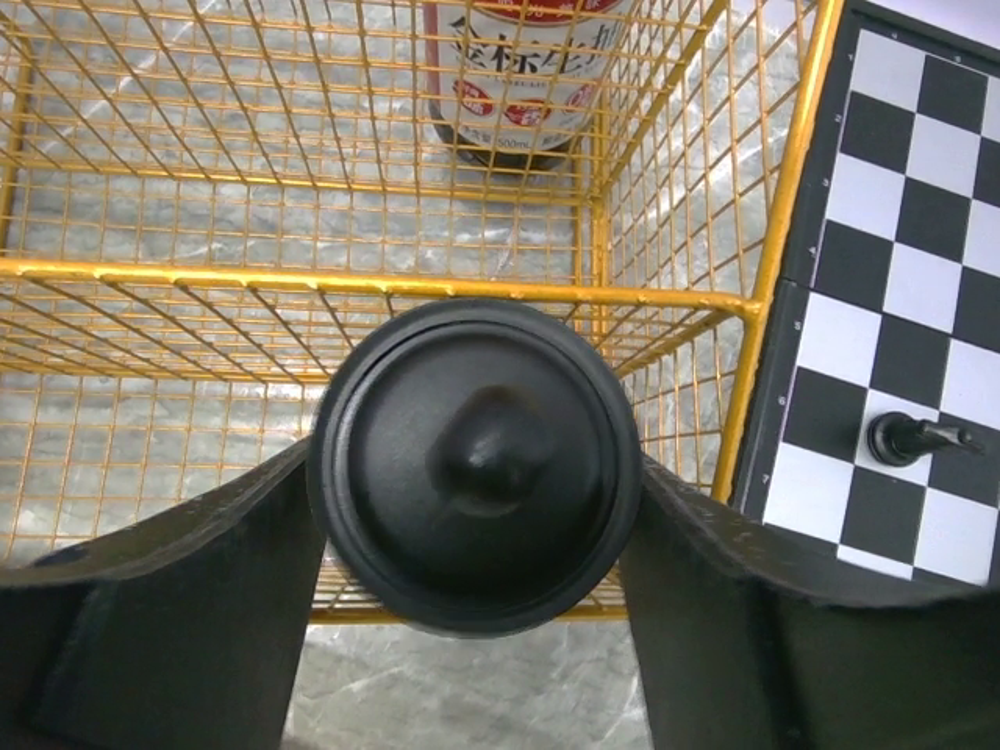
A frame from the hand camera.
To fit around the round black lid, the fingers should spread 6.4 centimetres.
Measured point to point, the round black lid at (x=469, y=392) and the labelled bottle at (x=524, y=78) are 10.7 centimetres apart.
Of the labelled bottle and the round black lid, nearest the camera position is the round black lid.
